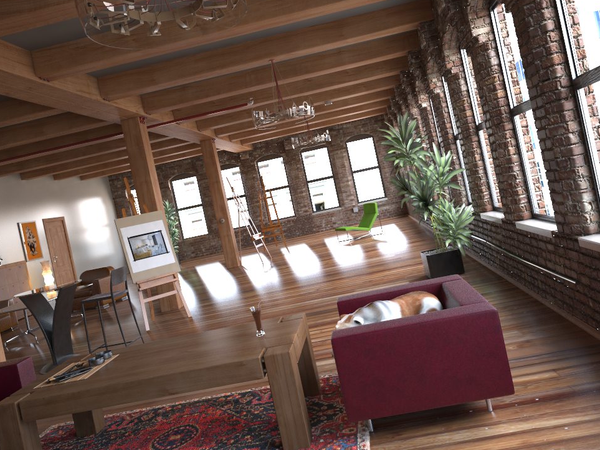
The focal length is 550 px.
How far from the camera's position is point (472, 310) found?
285cm

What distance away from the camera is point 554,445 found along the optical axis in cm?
257

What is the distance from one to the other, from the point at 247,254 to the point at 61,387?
12505 mm

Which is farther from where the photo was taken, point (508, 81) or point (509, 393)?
point (508, 81)

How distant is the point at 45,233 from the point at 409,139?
35.8ft

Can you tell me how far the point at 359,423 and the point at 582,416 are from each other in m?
1.16

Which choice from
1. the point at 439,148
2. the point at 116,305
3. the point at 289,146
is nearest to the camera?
the point at 439,148

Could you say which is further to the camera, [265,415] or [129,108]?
[129,108]

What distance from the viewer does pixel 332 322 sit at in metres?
5.76

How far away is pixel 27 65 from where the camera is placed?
554cm

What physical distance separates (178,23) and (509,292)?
4060 millimetres

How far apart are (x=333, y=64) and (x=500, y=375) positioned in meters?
6.28

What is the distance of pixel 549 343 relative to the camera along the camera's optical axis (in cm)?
385

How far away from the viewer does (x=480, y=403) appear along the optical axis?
10.4ft

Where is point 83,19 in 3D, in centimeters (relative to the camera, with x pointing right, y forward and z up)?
(-97, 244, 92)

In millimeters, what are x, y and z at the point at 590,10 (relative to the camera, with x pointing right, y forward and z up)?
(1741, 3226, 1286)

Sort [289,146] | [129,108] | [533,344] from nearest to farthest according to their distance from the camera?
[533,344]
[129,108]
[289,146]

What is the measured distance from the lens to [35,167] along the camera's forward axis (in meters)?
12.0

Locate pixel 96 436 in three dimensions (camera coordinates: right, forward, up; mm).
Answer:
(-1409, 3920, -1460)

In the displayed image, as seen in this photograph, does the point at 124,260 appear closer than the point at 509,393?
No

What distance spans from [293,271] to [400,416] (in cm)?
706

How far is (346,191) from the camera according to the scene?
57.5ft

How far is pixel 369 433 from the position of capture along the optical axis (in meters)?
3.10
